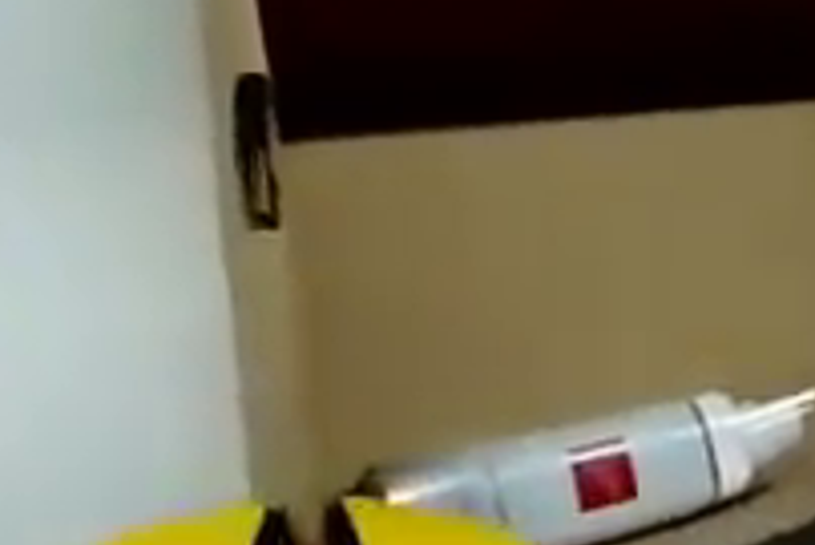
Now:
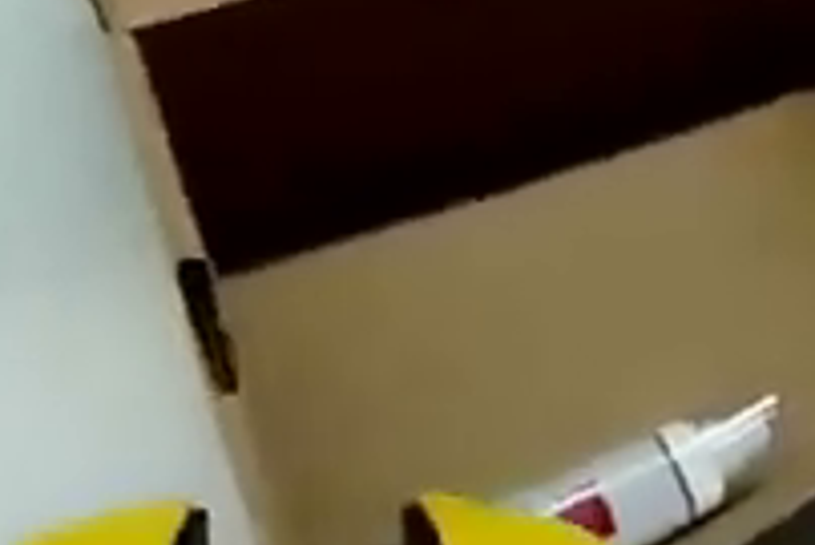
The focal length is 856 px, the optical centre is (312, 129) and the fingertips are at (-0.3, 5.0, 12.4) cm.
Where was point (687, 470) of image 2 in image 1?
[719, 447]
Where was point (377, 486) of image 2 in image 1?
[403, 393]
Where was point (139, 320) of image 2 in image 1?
[178, 177]
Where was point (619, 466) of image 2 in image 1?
[652, 426]
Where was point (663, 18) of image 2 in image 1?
out of view
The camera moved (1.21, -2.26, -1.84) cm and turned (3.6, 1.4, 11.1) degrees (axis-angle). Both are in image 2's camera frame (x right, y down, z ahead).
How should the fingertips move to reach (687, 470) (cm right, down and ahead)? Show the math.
Match in image 1: (719, 447)
Lens distortion: too large to triangulate
Depth by eye ~ 19.5 cm
Right of the camera ~ 9.8 cm
Down from the camera ~ 8.9 cm
From the fingertips = (right, down, depth) - fingertips = (9.8, 8.9, 19.5) - (-0.3, 5.0, 12.4) = (10.1, 3.9, 7.1) cm
Is that point where the fingertips would close? no
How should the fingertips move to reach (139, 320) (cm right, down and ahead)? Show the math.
Match in image 1: (178, 177)
Lens distortion: too large to triangulate
Depth by eye ~ 24.7 cm
Right of the camera ~ -5.2 cm
Down from the camera ~ 5.7 cm
From the fingertips = (right, down, depth) - fingertips = (-5.2, 5.7, 24.7) - (-0.3, 5.0, 12.4) = (-4.9, 0.7, 12.3) cm
Is that point where the fingertips would close? no
